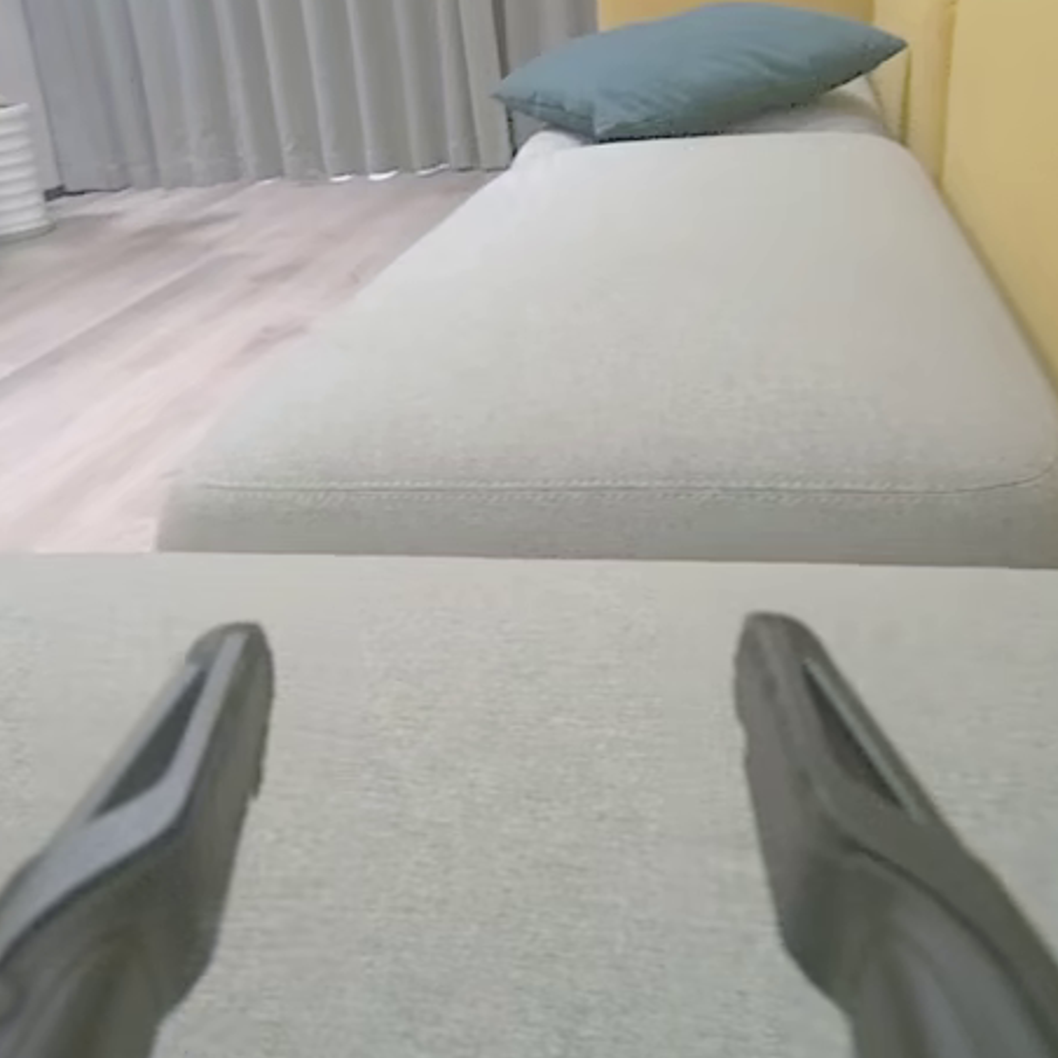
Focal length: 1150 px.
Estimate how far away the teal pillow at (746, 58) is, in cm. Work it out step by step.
Actual size: about 51.7 cm
Edge pixels: (526, 115), (871, 27)
Apparent size = sqrt((871 - 526)^2 + (115 - 27)^2) = 356 px
Distance from the camera = focal length * actual size / apparent size = 1150 * 51.7 / 356 = 167.0 cm
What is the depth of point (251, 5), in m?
3.73
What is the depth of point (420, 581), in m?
0.47
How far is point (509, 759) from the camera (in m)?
0.34
